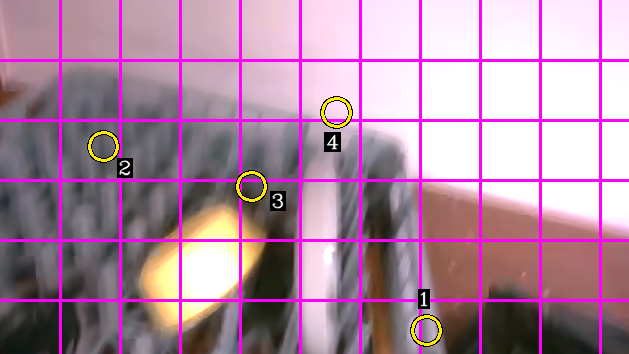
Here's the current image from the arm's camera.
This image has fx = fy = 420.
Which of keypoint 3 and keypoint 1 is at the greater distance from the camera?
Keypoint 3
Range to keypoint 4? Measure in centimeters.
67.7 cm
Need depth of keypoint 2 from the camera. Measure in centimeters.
52.6 cm
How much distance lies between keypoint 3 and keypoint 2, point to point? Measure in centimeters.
20.2 cm
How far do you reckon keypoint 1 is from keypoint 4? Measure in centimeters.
40.5 cm
